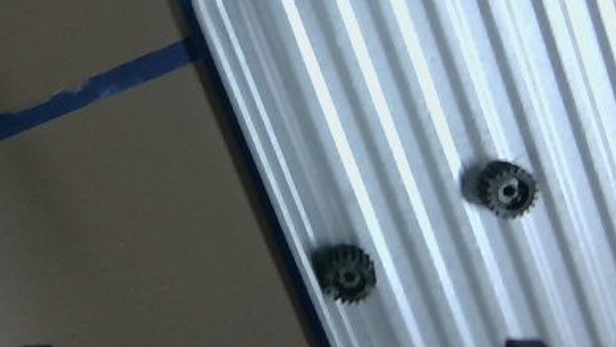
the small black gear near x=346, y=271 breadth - 1 inch
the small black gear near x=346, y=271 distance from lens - 12 inches
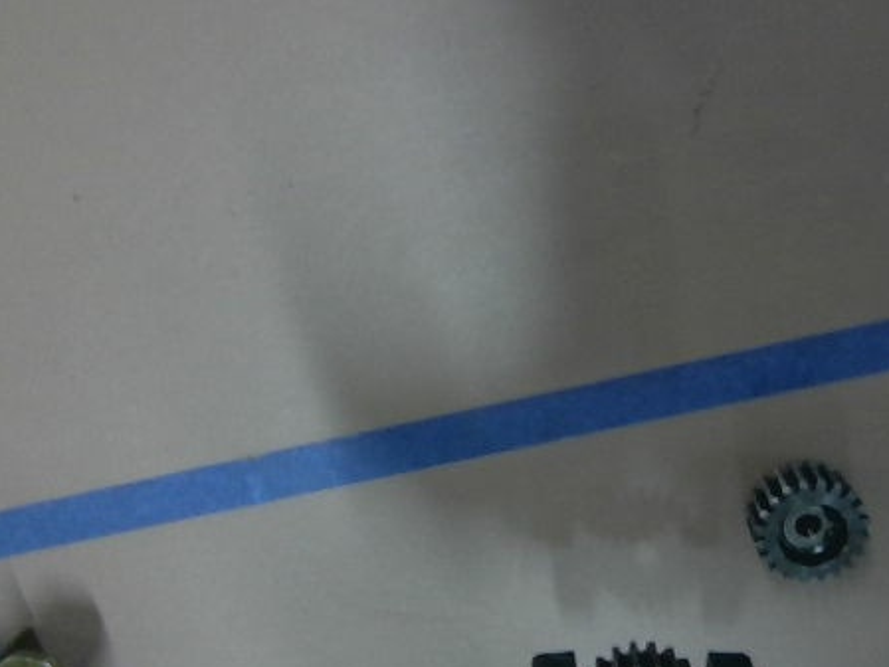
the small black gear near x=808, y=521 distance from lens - 7 inches
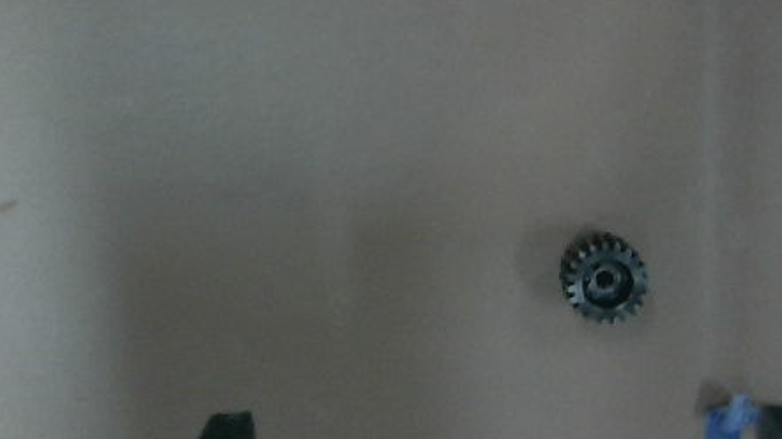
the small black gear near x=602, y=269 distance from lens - 8 inches
